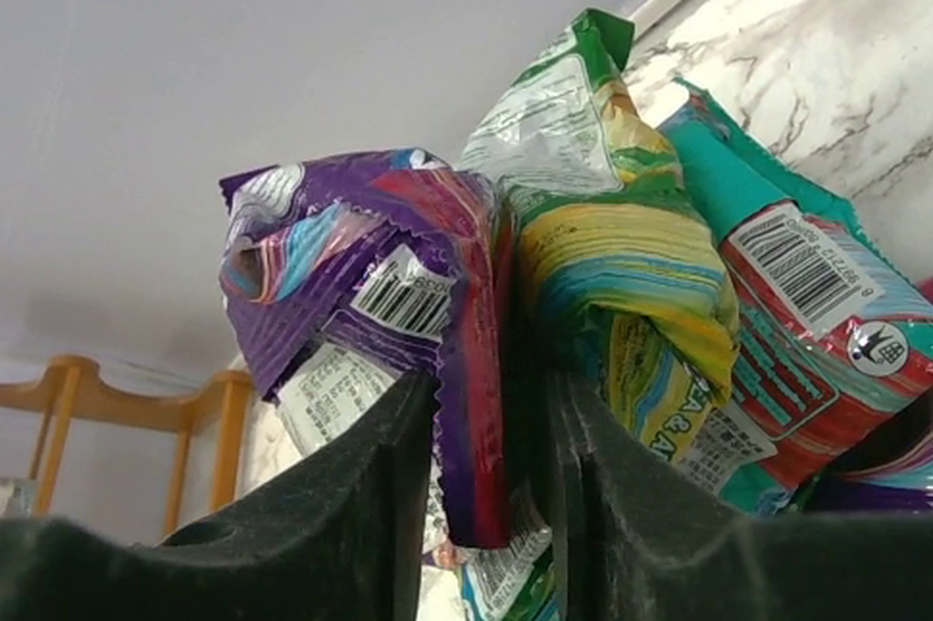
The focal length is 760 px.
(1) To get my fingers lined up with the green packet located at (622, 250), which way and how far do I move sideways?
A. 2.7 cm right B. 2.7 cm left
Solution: A
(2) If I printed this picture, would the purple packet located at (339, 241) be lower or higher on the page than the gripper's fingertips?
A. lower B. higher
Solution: B
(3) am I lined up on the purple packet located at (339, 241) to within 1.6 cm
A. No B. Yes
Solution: A
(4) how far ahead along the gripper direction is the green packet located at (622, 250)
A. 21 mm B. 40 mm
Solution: A
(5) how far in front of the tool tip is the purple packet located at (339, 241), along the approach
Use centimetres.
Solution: 1.5 cm.
